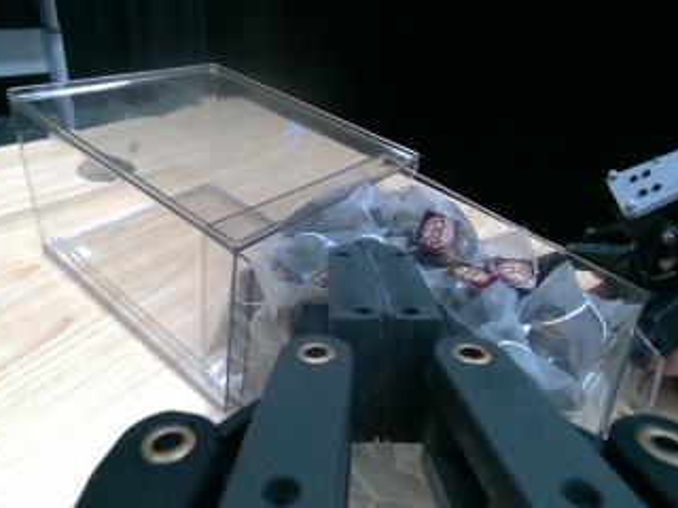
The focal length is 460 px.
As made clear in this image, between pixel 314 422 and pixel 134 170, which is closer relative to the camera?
pixel 314 422

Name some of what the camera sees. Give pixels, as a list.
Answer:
- clear plastic box [221,227]

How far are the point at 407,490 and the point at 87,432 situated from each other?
154 mm

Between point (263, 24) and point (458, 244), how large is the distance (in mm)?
1213

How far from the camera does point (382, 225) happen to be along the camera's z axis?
0.25 meters

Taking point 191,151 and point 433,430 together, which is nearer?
point 433,430

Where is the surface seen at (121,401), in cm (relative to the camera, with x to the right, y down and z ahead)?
(-11.4, 7.7, 23.5)

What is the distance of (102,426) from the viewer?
0.728 feet

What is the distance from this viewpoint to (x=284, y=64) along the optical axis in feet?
4.09

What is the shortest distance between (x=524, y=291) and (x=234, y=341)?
0.15m

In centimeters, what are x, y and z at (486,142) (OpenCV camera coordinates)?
(27.4, -20.8, 87.1)

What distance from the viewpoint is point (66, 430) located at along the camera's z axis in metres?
0.22

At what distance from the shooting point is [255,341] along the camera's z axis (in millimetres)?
211

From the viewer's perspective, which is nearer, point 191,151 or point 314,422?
point 314,422

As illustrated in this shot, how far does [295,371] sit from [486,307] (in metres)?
0.15

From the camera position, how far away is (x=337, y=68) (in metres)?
1.10

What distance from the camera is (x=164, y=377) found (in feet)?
0.83

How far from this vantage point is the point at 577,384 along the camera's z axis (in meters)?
0.18
